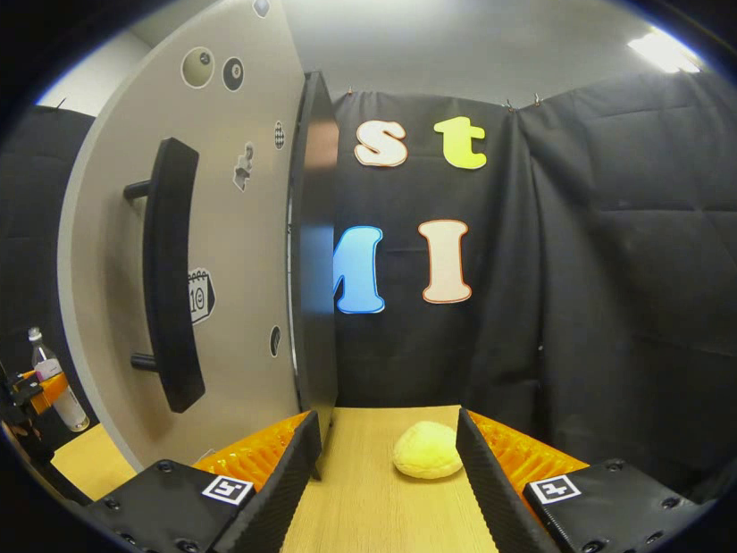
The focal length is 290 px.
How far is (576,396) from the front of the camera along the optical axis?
61.4 centimetres

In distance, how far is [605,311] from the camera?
1.944 feet

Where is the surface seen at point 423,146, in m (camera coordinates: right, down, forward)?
(0.184, -0.521, 0.899)

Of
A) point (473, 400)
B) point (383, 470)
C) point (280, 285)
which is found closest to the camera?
point (280, 285)

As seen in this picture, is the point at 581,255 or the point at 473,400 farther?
the point at 473,400

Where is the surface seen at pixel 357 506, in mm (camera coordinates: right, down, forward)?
(-29, 441, 334)

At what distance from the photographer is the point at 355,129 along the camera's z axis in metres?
0.888

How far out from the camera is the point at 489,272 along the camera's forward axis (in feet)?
2.827

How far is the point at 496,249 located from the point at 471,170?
0.332m

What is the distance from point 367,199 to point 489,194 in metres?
0.415

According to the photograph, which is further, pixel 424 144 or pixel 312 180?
pixel 424 144

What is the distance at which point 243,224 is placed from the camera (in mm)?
253

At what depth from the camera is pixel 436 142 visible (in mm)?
904

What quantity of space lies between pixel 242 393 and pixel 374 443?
0.488 metres

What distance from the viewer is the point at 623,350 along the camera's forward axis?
1.698ft

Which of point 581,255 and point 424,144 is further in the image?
point 424,144

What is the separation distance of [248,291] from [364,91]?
3.549 feet

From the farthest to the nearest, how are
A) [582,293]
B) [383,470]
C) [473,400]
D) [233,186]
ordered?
[473,400], [582,293], [383,470], [233,186]

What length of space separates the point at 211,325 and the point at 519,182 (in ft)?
3.360

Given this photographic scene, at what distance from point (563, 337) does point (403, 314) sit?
0.510 metres

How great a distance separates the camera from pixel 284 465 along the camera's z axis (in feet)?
0.269

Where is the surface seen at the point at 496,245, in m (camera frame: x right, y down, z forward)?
(0.414, -0.123, 0.864)

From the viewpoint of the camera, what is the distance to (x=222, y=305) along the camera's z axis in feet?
0.706
